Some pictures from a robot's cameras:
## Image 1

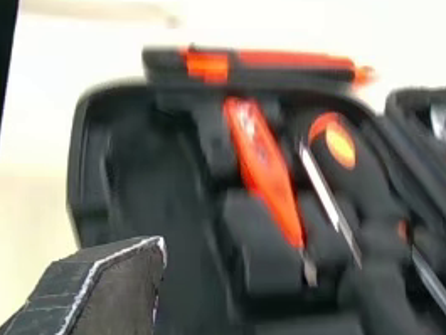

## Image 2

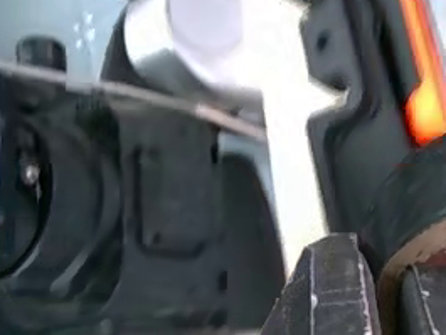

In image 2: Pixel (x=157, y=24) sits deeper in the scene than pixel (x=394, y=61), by 24.1 cm.
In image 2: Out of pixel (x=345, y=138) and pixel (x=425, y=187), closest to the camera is pixel (x=425, y=187).
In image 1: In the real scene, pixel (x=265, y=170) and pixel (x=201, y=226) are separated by 3.7 cm, point to point.
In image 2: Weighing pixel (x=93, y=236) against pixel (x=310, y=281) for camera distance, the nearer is pixel (x=310, y=281).
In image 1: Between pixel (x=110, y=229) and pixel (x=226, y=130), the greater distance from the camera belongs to pixel (x=226, y=130).
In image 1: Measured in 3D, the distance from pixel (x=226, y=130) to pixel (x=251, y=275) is 9.9 cm.
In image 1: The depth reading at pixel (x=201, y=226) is 26.5 cm.
